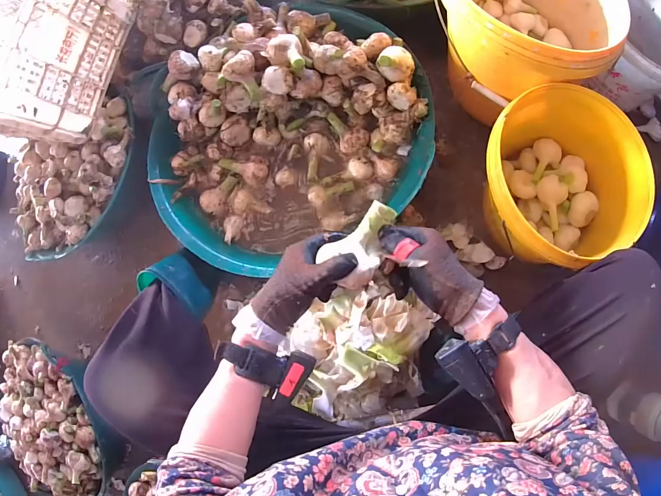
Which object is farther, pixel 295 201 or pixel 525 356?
pixel 295 201

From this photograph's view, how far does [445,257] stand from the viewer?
1.190 ft

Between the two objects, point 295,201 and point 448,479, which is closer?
point 448,479

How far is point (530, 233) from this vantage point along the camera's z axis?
0.424 metres

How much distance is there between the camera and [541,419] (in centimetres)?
29.5

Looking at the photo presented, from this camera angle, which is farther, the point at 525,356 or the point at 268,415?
the point at 268,415

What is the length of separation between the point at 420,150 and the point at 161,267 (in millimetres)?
480

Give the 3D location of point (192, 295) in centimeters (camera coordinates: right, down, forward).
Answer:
(-23.1, 7.9, 58.1)

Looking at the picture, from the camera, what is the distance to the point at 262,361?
14.59 inches

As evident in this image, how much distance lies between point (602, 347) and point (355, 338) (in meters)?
0.341

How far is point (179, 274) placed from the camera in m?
0.590

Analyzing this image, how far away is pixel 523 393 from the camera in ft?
1.033

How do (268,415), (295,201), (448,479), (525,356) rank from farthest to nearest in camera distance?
(295,201) → (268,415) → (525,356) → (448,479)

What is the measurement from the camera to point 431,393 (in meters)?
0.629

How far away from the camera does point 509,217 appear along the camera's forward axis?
445 millimetres

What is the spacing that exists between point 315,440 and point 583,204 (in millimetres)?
585

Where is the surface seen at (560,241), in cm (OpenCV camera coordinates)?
(43.3, -1.6, 59.2)

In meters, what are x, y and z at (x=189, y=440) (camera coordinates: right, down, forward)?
(-0.142, 0.196, 0.318)

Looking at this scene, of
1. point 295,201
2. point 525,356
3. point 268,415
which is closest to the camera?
point 525,356

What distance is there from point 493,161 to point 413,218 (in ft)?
0.815

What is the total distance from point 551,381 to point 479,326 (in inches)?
3.95

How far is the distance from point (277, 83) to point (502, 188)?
38.3 centimetres

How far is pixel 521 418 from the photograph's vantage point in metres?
0.319
